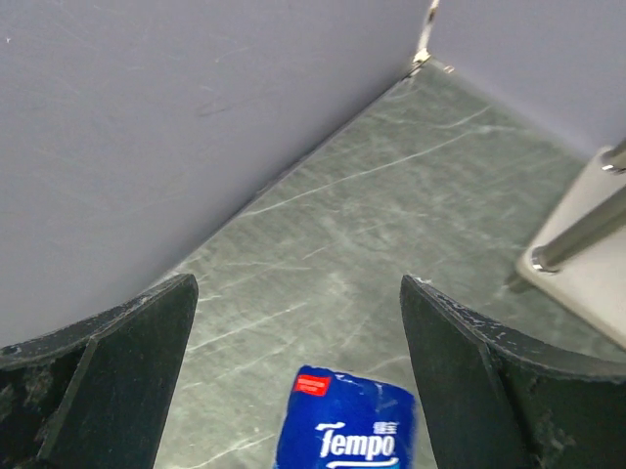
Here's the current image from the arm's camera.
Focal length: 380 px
From the look of it, pixel (x=507, y=318) is 40.8 cm from the camera.
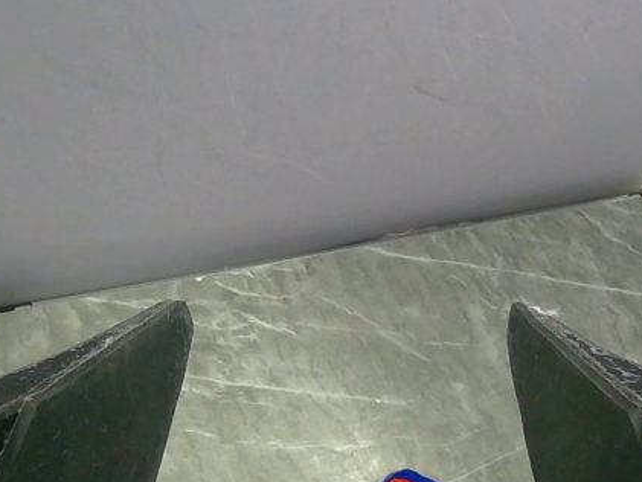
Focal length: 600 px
From the look of it, pixel (x=28, y=48) is 27.7 cm from the camera.
